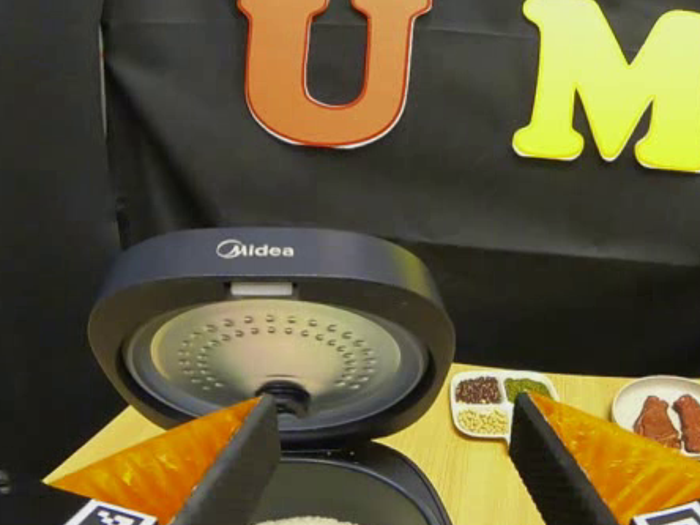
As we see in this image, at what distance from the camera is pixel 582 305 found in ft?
2.460

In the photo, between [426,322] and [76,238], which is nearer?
[426,322]

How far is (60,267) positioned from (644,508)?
35.57 inches

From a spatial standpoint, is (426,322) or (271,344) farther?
(271,344)

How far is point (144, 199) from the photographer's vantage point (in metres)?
0.869

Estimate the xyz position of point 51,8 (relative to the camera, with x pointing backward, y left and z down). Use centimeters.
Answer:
(-61.5, 50.8, -43.2)

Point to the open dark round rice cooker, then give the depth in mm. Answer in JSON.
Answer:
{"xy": [292, 372], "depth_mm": 337}

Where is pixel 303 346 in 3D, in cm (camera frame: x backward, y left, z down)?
(-31.1, 3.0, 6.0)

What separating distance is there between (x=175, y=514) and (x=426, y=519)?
296 millimetres

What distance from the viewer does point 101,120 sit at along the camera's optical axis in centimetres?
78.6

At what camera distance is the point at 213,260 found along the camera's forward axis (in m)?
0.232

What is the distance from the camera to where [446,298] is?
31.10 inches

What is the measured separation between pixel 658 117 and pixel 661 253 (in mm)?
244

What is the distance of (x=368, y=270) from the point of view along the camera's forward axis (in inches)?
9.51

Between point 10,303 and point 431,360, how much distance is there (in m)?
0.738

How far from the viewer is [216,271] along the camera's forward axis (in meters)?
0.228

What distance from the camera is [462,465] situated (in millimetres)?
544

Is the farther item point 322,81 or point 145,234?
point 145,234
